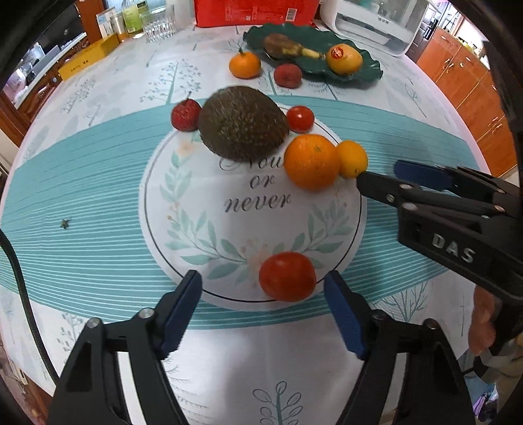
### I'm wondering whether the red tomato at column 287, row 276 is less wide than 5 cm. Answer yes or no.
Yes.

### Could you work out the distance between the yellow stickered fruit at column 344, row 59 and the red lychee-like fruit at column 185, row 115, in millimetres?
224

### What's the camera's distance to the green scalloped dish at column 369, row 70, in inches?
9.0

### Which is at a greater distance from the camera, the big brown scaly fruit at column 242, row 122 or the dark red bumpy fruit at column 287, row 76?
dark red bumpy fruit

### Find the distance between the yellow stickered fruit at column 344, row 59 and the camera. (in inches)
7.5

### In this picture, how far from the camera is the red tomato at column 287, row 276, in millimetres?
120

